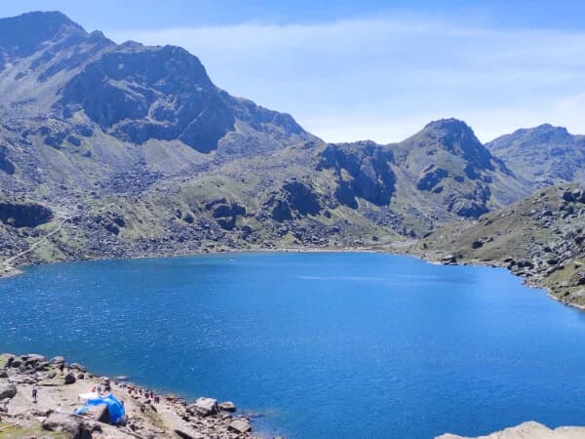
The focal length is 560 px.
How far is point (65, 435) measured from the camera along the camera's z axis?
5769 cm

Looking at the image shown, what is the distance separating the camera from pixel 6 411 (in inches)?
2766

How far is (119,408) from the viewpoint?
74688 millimetres

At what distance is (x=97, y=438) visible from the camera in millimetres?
60688

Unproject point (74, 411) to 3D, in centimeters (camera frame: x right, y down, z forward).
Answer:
(-2844, 2501, 7325)

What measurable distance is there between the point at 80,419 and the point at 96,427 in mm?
2258

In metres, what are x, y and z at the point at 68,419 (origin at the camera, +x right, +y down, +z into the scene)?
(-24.10, 21.47, 60.44)

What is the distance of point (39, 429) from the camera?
58500 millimetres

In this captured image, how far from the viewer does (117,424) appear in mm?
73188

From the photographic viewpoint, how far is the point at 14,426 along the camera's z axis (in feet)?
197

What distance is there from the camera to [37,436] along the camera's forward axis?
184 ft

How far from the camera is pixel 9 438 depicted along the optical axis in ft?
183

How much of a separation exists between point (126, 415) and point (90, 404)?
18.1 feet

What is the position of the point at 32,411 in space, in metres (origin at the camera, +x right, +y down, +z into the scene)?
(-31.74, 23.41, 68.56)
